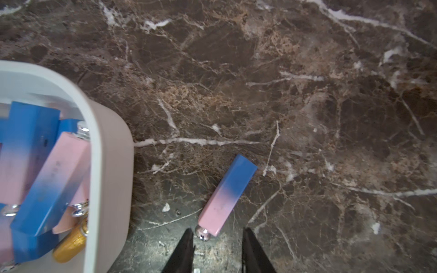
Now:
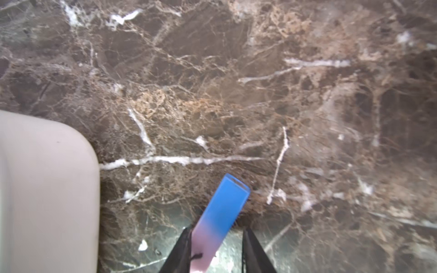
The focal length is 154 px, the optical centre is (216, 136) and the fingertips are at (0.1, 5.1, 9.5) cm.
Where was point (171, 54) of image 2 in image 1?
[195, 58]
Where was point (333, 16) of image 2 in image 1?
[314, 44]
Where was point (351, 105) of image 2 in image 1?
[323, 108]
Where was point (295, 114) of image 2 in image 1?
[285, 112]
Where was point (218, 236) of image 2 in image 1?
[233, 198]
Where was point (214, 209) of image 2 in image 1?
[232, 179]
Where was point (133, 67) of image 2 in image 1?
[163, 65]
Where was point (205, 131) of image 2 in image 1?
[219, 120]
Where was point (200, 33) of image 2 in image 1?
[218, 45]
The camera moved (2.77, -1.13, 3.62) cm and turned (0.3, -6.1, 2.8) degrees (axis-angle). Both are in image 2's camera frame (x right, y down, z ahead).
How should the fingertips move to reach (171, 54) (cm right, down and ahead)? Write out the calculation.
Match in image 1: (195, 58)
Lens distortion: small
Without the rotation = (195, 58) rotated by (-0.3, 6.1, -2.8) degrees = (208, 60)
Parallax in x = 208 − 171 = 37 px
Pixels from centre = 208 − 216 = -8 px
Depth = (focal length × move right − pixels from centre × move ahead) ÷ parallax = (154 × 2.77 − (-8) × 3.62) ÷ 37 = (426.58 − (-28.96)) ÷ 37 = 455.54 ÷ 37 = 12.3 cm
Right of the camera ≈ -3.6 cm
Down from the camera ≈ -6.2 cm
Offset = (right, down, depth) − fingertips = (-3.6, -6.2, 12.3) − (0.1, 5.1, 9.5) = (-3.7, -11.3, 2.8) cm
Would the fingertips close on that exact spot? no
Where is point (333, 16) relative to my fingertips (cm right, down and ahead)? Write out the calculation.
Match in image 1: (314, 44)
Lens distortion: small
Without the rotation = (314, 44) rotated by (-0.3, 6.1, -2.8) degrees = (333, 33)
Parallax in y = 33 − 16 = 17 px
Pixels from centre = 33 − 136 = -103 px
Depth = (focal length × move down − pixels from centre × move ahead) ÷ parallax = (154 × (-1.13) − (-103) × 3.62) ÷ 17 = (-174.02 − (-372.86)) ÷ 17 = 198.84 ÷ 17 = 11.7 cm
Right of the camera ≈ 9.0 cm
Down from the camera ≈ -8.6 cm
Offset = (right, down, depth) − fingertips = (9.0, -8.6, 11.7) − (0.1, 5.1, 9.5) = (8.9, -13.7, 2.2) cm
Would the fingertips close on that exact spot? no
